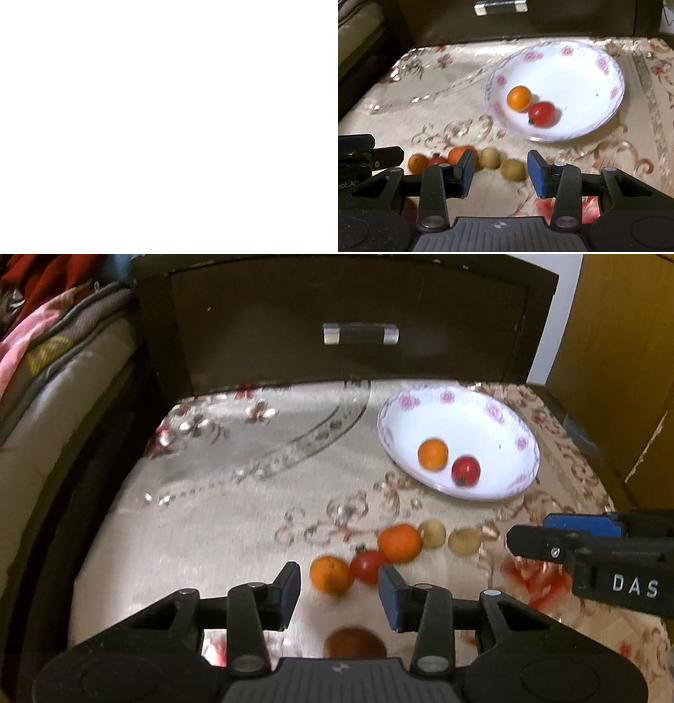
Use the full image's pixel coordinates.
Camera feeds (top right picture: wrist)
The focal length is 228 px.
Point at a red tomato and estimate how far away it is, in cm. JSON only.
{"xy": [542, 113], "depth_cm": 25.0}
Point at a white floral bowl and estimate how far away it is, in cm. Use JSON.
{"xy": [580, 61], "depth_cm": 31.2}
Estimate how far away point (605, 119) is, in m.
0.21
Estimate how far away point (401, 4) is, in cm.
40.1
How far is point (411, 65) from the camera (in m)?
0.44
